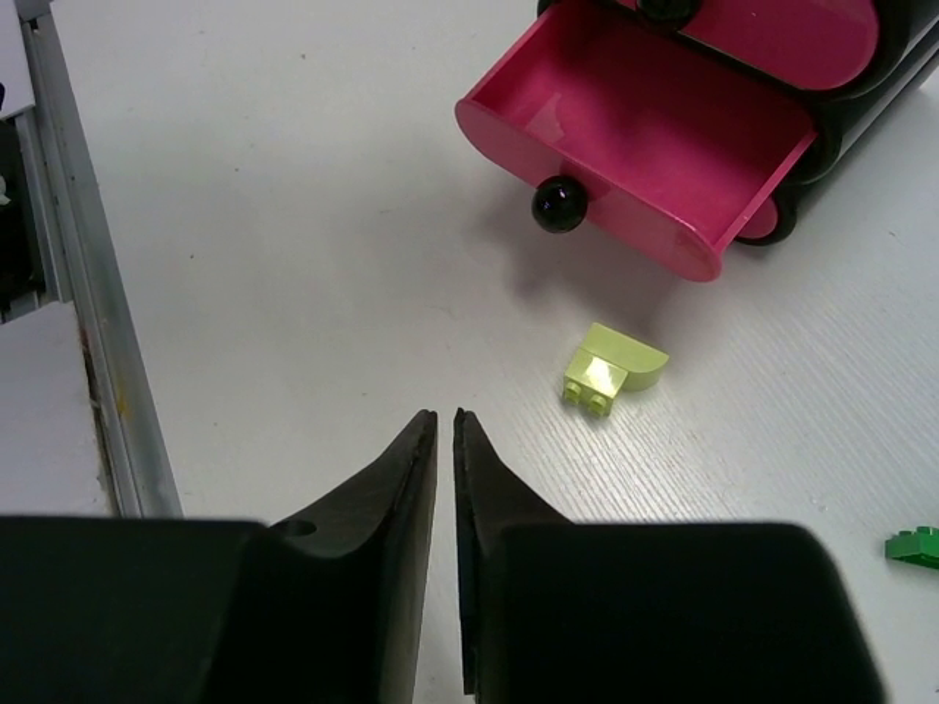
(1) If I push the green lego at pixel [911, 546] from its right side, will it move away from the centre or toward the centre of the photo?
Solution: Toward the centre
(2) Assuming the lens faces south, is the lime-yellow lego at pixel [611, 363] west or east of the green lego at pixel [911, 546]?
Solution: East
